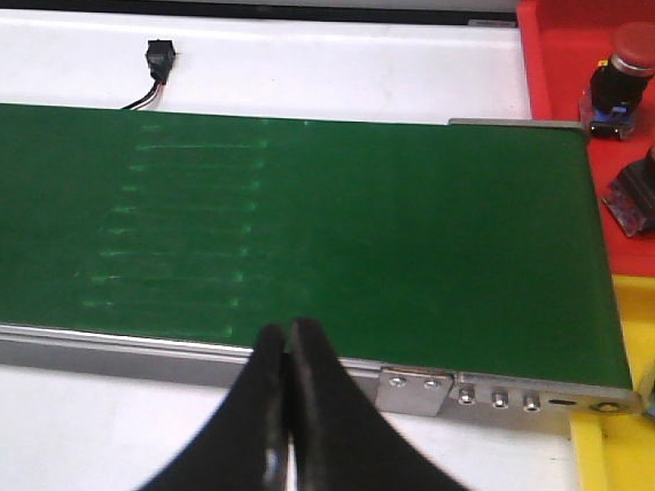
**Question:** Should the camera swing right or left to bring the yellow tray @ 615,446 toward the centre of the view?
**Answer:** right

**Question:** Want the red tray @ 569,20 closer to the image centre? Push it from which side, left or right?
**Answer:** right

